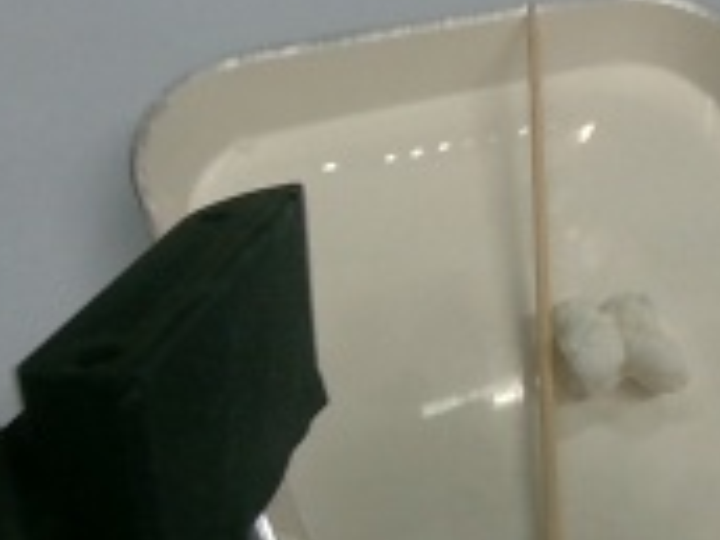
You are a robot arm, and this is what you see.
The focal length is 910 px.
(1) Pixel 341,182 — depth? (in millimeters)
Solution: ~199 millimetres
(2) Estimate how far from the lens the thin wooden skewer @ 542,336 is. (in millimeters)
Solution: ~179 millimetres
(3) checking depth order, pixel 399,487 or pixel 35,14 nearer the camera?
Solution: pixel 399,487
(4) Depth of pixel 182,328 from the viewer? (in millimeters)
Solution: ~74 millimetres
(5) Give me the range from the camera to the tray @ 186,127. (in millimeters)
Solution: ~190 millimetres
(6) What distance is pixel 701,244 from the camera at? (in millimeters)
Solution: ~197 millimetres
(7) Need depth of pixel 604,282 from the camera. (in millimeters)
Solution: ~189 millimetres
